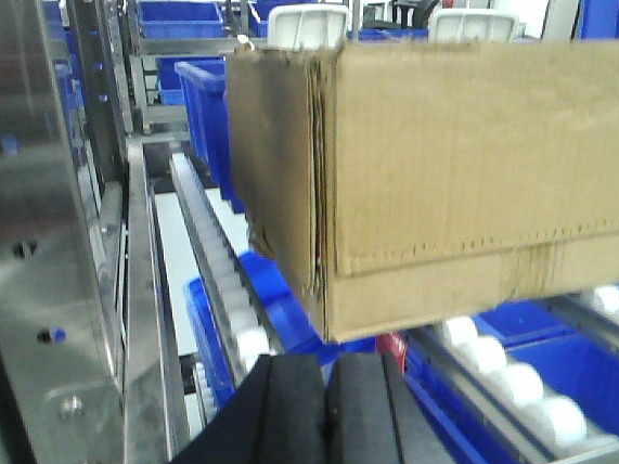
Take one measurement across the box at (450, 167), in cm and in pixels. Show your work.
True size: about 19.2 cm
Edge pixels: (450, 44), (450, 317)
Size in the image = 317 - 44 = 273 px
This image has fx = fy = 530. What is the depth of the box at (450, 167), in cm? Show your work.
Depth = focal length * true size / size in the image = 530 * 19.2 / 273 = 37.3 cm
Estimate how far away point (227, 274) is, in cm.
50.7
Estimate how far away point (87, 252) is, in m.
0.255
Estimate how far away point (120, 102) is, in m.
0.912
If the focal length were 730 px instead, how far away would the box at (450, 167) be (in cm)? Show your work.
Depth = focal length * true size / size in the image = 730 * 19.2 / 273 = 51.3 cm
